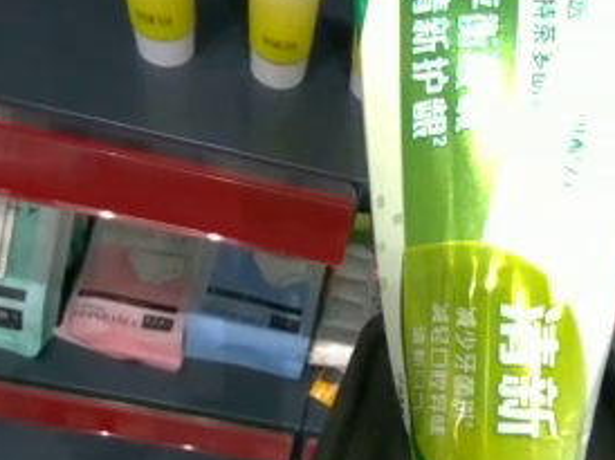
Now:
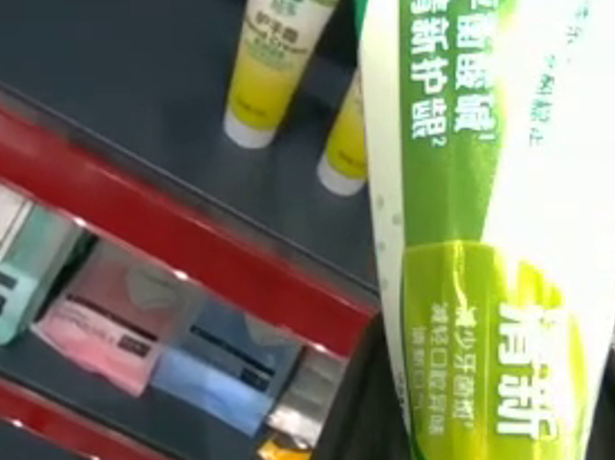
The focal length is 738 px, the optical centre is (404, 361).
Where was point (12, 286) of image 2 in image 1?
[23, 297]
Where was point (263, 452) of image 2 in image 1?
[315, 392]
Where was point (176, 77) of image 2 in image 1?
[74, 14]
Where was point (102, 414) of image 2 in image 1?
[149, 397]
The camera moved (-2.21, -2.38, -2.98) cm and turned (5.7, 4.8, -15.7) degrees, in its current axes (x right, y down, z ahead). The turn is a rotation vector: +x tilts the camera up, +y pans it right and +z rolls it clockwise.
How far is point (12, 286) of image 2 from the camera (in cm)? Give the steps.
Same point in image 1: (23, 297)
Lens distortion: small
Corrected for the turn = (23, 297) rotated by (-5.7, -4.8, 15.7) degrees = (-30, 256)
Disparity in x = -30 - 12 = -42 px
Pixels from centre = -30 - 404 = -434 px
Depth = (focal length * move right - pixels from centre * move ahead) / disparity = (738 * (-2.21) - (-434) * (-2.98)) / (-42) = (-1630.98 - 1293.32) / (-42) = -2924.3 / (-42) = 69.6 cm
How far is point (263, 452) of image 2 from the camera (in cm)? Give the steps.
Same point in image 1: (315, 392)
Lens distortion: small
Corrected for the turn = (315, 392) rotated by (-5.7, -4.8, 15.7) degrees = (236, 432)
Disparity in x = 236 - 263 = -27 px
Pixels from centre = 236 - 404 = -168 px
Depth = (focal length * move right - pixels from centre * move ahead) / disparity = (738 * (-2.21) - (-168) * (-2.98)) / (-27) = (-1630.98 - 500.64) / (-27) = -2131.62 / (-27) = 78.9 cm
